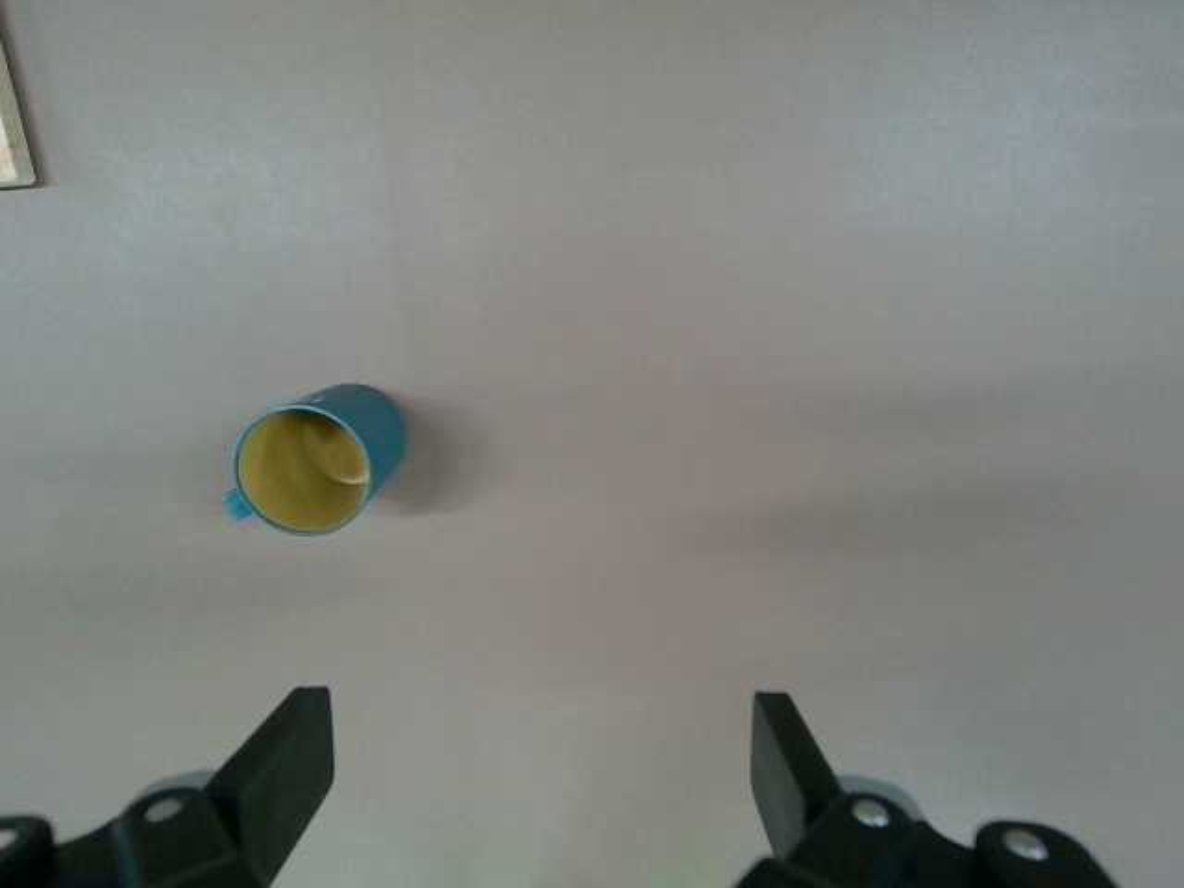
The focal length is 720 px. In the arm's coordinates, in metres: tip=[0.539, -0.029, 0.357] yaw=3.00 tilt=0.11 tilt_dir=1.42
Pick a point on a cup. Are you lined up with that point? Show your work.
Cup: pixel (319, 454)
Spot straight below the gripper: (576, 420)
Offset right in the picture ≈ -0.186 m
Offset up in the picture ≈ -0.022 m
Picture right, in the arm's axes = (cos(yaw), sin(yaw)) = (cos(3.00), sin(3.00)) = (-0.990, 0.141)
Picture up, in the arm's axes = (-sin(yaw), cos(yaw)) = (-0.141, -0.990)
Move = offset right × picture right + offset up × picture up = -0.186 × (-0.990, 0.141) + (-0.022) × (-0.141, -0.990) = (0.187, -0.004) m
New position = tip + move = (0.539, -0.029) + (0.187, -0.004) = (0.726, -0.033) m
Distance to move = √(0.187² + (-0.004)²) = 0.187 m
Lined up (within 0.02 m)? 0.187 ≥ 0.02, so no
